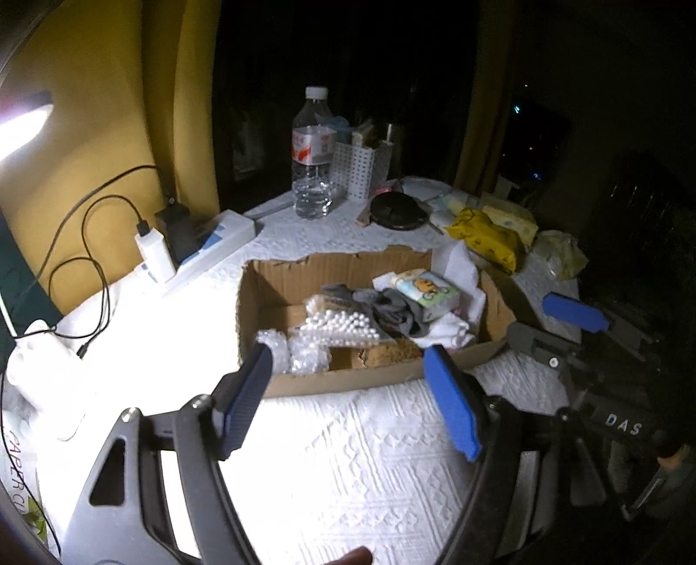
**Question:** Camera distance of the white-covered counter at <348, 456>? Report lengths in inches. Round it.
**Answer:** 8 inches

**Question:** Which is nearer to us in this shot, the surface at <343, 339> or the surface at <222, 262>?
**Answer:** the surface at <343, 339>

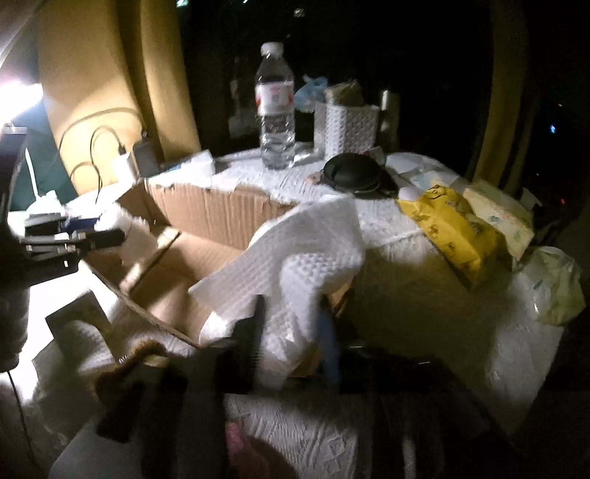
**Question:** Camera distance of the yellow pack at <453, 224>? Report lengths in inches. Round it.
**Answer:** 8 inches

**Question:** Which is nearer to us in this shot, the surface at <294, 193> or the surface at <454, 294>?
**Answer:** the surface at <454, 294>

